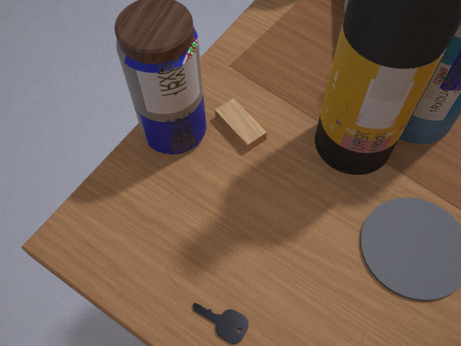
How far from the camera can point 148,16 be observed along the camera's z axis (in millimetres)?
372

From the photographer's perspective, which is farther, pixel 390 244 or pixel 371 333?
pixel 390 244

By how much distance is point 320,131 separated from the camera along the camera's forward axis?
0.455m

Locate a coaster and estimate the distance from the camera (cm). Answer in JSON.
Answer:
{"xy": [413, 249], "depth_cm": 42.6}

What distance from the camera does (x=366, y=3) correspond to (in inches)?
12.28

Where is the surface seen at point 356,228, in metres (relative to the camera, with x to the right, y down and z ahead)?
(0.114, 0.051, 0.440)

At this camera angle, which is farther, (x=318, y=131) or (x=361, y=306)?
(x=318, y=131)

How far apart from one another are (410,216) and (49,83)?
4.944 feet

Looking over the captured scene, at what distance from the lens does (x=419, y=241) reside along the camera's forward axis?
16.88 inches

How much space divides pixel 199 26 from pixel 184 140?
1440 millimetres

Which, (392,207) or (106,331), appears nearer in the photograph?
(392,207)

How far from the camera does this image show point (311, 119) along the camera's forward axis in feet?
1.640

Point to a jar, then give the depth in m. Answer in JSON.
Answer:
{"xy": [163, 73], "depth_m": 0.372}

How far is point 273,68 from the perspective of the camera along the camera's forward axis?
0.533 metres

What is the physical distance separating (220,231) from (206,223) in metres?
0.015

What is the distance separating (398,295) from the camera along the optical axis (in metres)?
0.410

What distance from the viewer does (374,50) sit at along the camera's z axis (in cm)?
33.1

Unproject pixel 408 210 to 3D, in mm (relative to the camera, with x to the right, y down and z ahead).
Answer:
(162, 34, 444)

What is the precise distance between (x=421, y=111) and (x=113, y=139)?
124.6 centimetres
